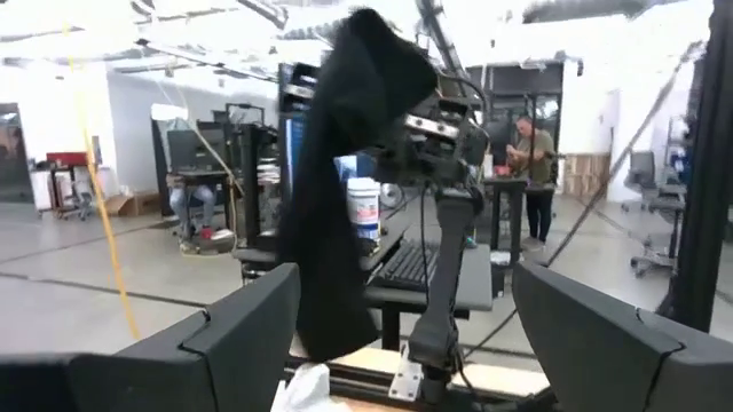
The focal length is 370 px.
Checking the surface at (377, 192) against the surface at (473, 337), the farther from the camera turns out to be the surface at (473, 337).
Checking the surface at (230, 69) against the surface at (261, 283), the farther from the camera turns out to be the surface at (230, 69).
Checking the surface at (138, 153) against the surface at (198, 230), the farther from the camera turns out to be the surface at (138, 153).
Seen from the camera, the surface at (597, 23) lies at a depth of 5.05 m.
